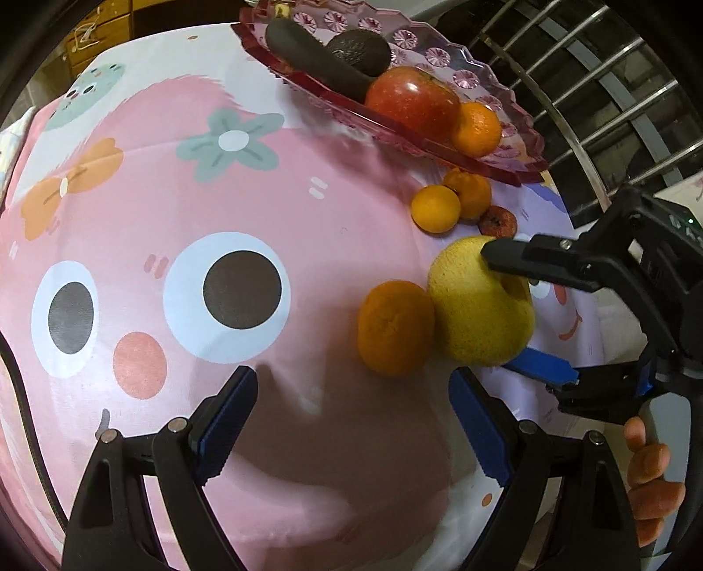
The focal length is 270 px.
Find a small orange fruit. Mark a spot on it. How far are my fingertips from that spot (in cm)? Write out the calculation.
Where the fingertips would meet: pixel (349, 368), depth ≈ 13.1 cm
Small orange fruit: pixel (396, 314), depth ≈ 11.1 cm
Forward = object depth - fingertip depth = 11.1 - 13.1 = -2.0 cm
Right of the fingertips ≈ 1.9 cm
Down from the fingertips ≈ -2.8 cm
Total distance = sqrt(forward^2 + right^2 + down^2) = sqrt((-2.0)^2 + 1.9^2 + (-2.8)^2) = 3.9 cm
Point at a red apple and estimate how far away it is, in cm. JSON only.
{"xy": [406, 94], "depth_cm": 12.5}
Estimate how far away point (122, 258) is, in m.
0.11
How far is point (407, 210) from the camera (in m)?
0.18
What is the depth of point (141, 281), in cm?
11.2
